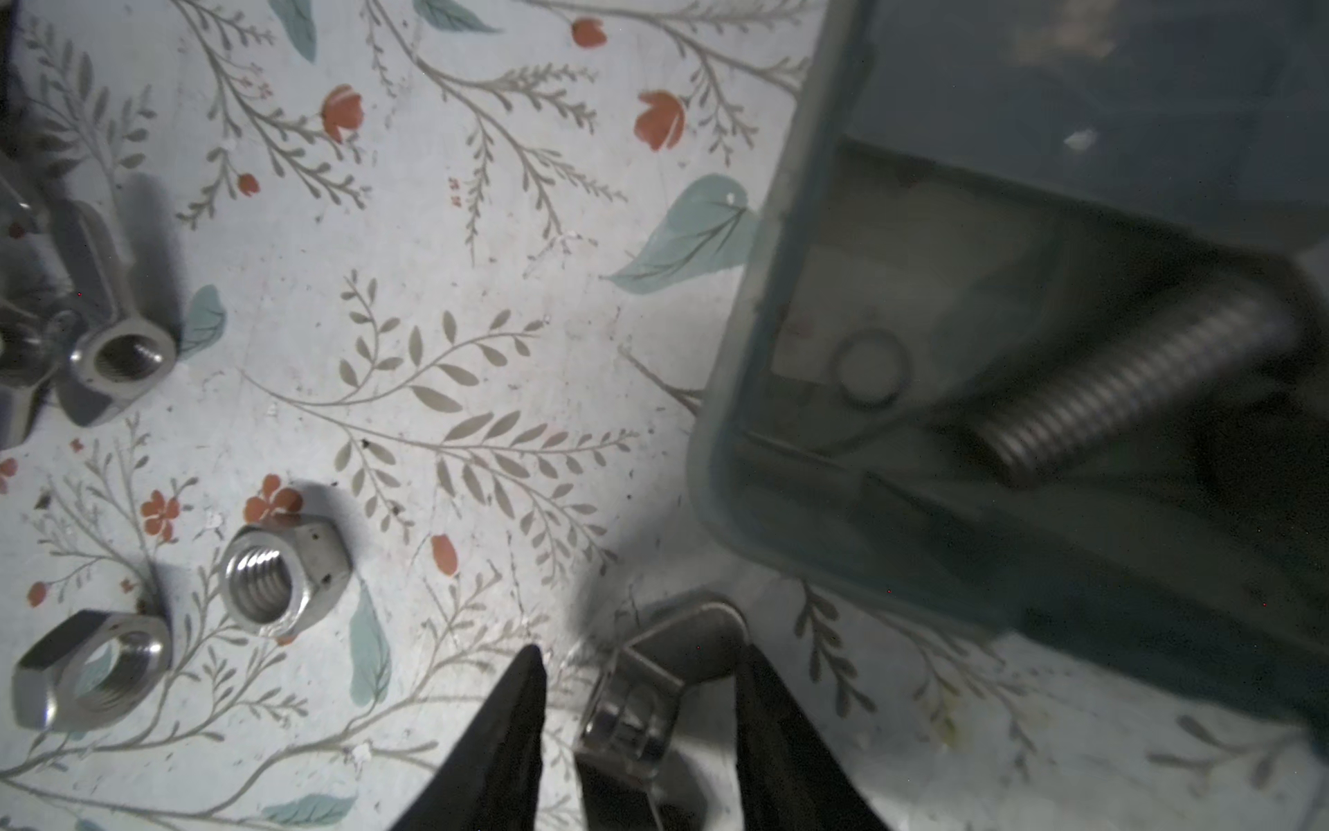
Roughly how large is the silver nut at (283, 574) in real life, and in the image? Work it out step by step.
Real size ≈ 2.5 cm
Opposite edges: (265, 520), (303, 629)
Size in pixels = √((303 - 265)² + (629 - 520)²) = 115 px
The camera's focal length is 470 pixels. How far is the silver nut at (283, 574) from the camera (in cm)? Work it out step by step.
Depth = focal length × real size / size in pixels = 470 × 2.5 / 115 = 10.2 cm
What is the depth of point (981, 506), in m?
0.091
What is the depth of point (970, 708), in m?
0.095
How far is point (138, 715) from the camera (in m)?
0.130
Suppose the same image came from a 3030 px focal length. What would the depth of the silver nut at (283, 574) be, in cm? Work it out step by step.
Depth = focal length × real size / size in pixels = 3030 × 2.5 / 115 = 65.9 cm
